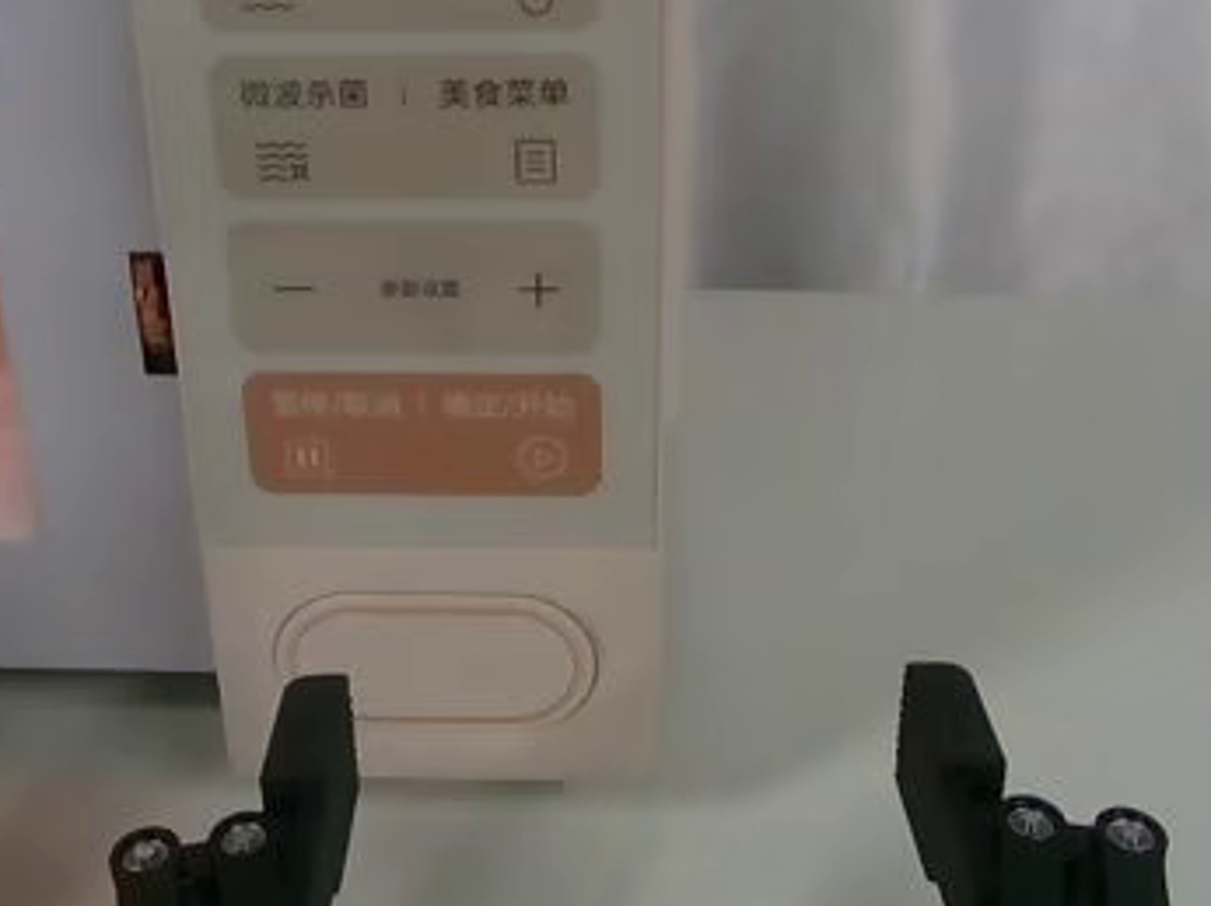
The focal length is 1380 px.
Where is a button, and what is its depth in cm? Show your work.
Position in the image: (428, 655)
Opposite edges: (278, 659), (593, 659)
Size in pixels = 593 - 278 = 315 px
Real size ≈ 5.7 cm
Depth = focal length · real size / size in pixels = 1380 · 5.7 / 315 = 25.0 cm
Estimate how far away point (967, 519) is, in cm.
35.9
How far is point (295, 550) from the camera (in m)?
0.238
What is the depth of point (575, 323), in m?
0.220
